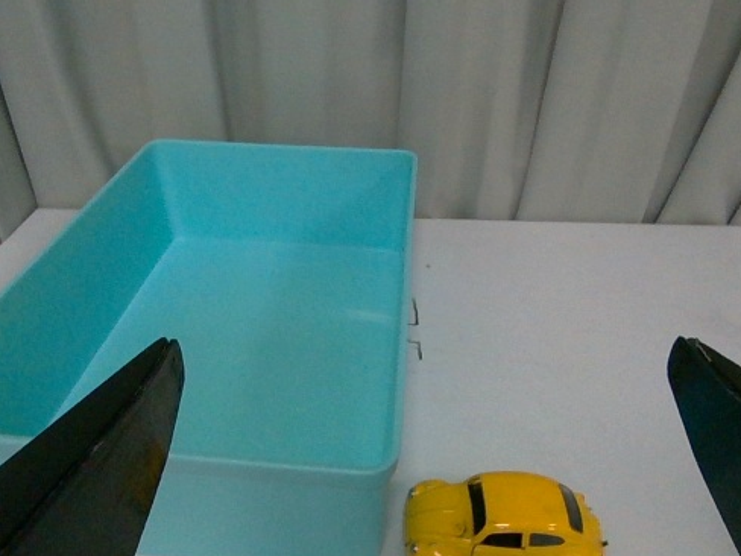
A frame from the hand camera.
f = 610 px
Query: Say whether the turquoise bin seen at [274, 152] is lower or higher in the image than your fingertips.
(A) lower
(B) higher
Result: (B)
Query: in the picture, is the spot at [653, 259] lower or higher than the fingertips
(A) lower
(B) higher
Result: (B)
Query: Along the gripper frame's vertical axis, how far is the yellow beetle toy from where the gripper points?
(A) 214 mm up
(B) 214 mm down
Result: (B)
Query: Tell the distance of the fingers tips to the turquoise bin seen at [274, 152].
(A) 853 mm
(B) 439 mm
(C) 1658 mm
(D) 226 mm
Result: (B)
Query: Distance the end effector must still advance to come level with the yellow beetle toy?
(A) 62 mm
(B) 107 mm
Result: (B)
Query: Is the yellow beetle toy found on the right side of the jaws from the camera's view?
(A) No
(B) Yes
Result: (B)
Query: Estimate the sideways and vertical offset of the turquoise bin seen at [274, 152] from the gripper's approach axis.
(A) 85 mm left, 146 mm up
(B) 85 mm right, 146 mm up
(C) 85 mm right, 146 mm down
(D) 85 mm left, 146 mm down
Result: (D)
